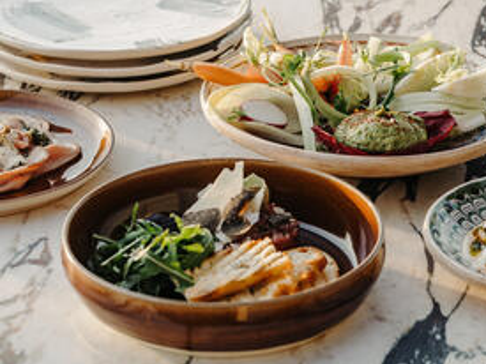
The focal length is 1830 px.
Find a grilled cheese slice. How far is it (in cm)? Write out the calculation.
Location: (237, 271)
Edge pixels: (184, 292), (281, 251)
Span in pixels = sqrt((281 - 184)^2 + (292 - 251)^2) = 105 px
Physical span: about 7.1 cm
Distance = focal length * physical span / span in pixels = 1830 * 7.1 / 105 = 123.7 cm
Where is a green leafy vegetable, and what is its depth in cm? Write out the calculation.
Location: (152, 255)
Edge pixels: (91, 262), (212, 248)
Span in pixels = sqrt((212 - 91)^2 + (262 - 248)^2) = 122 px
Physical span: about 8.3 cm
Distance = focal length * physical span / span in pixels = 1830 * 8.3 / 122 = 124.5 cm
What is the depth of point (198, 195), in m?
1.334
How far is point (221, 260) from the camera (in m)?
1.251
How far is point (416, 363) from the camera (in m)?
1.211
